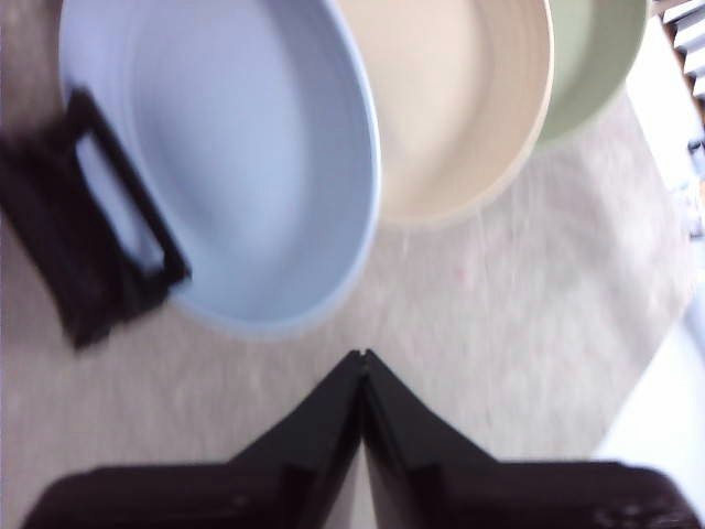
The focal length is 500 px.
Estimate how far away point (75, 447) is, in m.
0.284
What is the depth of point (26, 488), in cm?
26.9
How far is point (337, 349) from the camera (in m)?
0.386
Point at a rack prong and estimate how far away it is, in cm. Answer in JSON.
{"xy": [89, 254], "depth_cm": 26.8}
